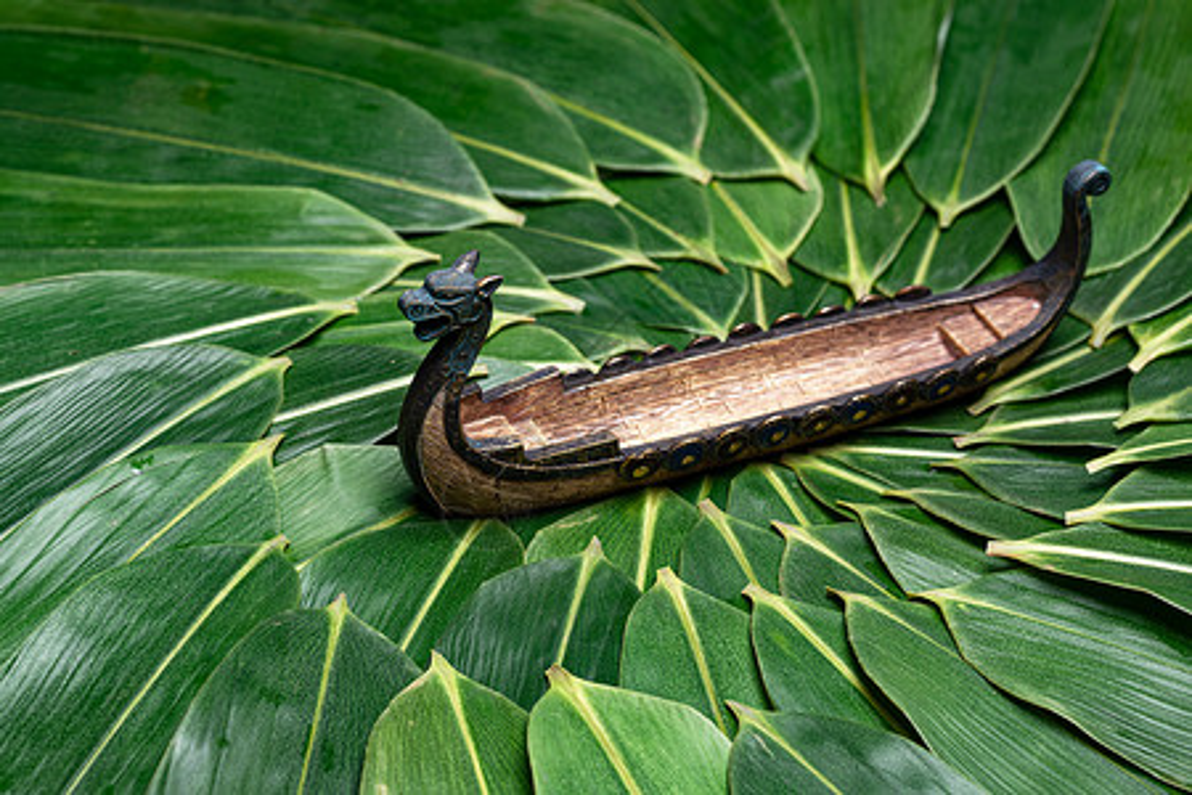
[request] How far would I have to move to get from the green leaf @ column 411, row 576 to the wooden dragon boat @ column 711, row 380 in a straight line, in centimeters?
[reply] 13.5 cm
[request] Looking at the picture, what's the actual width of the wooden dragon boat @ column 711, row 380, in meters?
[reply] 0.040 m
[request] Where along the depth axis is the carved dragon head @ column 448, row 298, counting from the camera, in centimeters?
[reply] 49.1 cm
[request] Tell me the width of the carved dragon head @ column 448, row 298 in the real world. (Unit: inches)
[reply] 0.7 in
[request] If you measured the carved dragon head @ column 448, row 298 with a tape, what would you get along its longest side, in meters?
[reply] 0.027 m
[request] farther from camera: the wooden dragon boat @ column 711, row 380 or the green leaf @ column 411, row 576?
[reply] the wooden dragon boat
